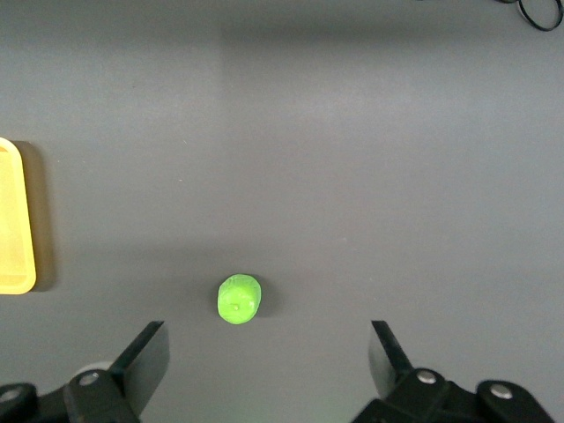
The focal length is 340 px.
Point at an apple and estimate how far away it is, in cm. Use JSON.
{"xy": [239, 299], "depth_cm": 54.6}
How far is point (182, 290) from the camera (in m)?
0.608
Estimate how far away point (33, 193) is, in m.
0.577
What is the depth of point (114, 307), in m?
0.616
